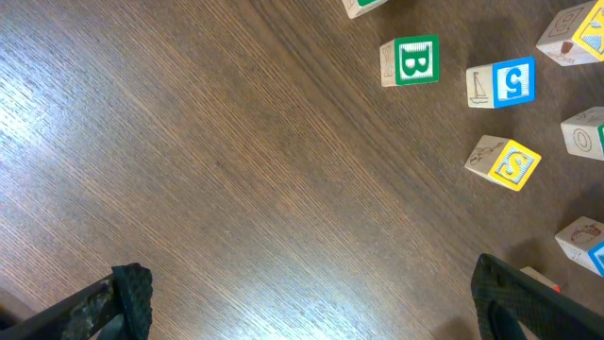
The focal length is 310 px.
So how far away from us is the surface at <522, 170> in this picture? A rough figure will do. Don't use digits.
nine inches
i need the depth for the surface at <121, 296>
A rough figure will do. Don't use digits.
three inches
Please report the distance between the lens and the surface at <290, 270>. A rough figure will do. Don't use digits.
ten inches
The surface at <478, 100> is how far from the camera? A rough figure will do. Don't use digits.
nine inches
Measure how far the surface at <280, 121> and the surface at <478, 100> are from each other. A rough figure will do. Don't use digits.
six inches
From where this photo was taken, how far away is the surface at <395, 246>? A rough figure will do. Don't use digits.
ten inches
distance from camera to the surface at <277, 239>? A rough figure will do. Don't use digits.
ten inches
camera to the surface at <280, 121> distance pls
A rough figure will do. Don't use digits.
nine inches
